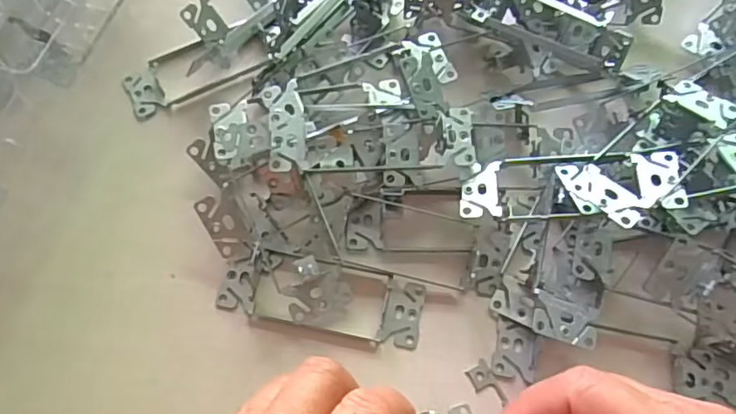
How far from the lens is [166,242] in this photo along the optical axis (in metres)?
0.321

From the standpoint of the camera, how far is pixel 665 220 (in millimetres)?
302

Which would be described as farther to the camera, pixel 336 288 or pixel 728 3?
pixel 728 3

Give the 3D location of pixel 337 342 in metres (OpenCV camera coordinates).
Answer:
(-0.015, 0.069, 0.297)

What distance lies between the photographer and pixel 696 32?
14.01 inches

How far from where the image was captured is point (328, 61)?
0.331m

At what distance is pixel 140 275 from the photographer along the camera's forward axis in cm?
31.6

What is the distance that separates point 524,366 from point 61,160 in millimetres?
280

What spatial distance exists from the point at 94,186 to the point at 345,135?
152 millimetres

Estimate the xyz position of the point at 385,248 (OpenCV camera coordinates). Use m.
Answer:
(0.009, 0.023, 0.315)

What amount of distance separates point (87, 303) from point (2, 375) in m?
0.052

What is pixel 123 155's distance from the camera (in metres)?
0.343

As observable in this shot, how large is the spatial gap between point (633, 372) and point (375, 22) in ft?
0.800

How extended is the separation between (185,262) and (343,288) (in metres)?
0.089

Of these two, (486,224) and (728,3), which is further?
(728,3)

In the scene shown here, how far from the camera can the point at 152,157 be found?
1.126 feet

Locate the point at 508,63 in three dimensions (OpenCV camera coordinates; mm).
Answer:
(86, -87, 353)

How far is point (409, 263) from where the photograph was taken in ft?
1.027

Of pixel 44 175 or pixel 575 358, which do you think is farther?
pixel 44 175

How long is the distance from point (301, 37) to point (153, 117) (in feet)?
0.337

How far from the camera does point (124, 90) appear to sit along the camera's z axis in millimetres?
352
